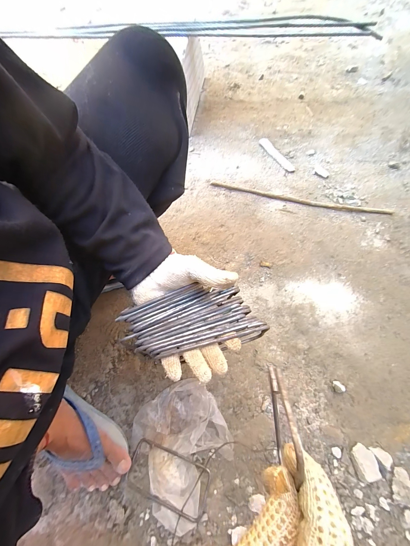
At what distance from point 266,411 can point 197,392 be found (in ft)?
0.47

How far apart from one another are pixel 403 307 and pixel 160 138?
2.102 feet

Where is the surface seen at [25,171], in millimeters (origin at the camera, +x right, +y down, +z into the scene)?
(-158, -90, 193)

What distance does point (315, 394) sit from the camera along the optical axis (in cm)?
46.5

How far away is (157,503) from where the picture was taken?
36.6 cm

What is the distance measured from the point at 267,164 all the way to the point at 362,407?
2.155 ft

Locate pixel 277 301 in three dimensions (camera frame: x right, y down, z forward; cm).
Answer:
(17.6, 7.0, 53.4)

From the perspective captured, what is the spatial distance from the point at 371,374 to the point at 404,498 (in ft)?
0.66

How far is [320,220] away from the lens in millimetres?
605

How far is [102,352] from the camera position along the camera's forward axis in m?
0.47

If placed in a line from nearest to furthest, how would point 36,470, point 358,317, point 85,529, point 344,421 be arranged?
point 85,529, point 36,470, point 344,421, point 358,317

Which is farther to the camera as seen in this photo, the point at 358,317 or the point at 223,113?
the point at 223,113

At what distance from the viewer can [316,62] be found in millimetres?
787

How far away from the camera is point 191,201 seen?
0.63m

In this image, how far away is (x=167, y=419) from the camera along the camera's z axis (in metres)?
0.43

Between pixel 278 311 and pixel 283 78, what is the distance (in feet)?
2.75

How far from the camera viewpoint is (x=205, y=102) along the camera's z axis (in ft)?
2.50

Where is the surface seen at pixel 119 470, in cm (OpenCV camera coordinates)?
(-14.8, 34.3, 38.0)

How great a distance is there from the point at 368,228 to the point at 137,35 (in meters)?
0.64

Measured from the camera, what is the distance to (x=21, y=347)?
0.14 meters

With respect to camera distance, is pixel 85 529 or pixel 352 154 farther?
pixel 352 154

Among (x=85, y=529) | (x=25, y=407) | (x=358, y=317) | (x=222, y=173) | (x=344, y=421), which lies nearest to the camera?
(x=25, y=407)
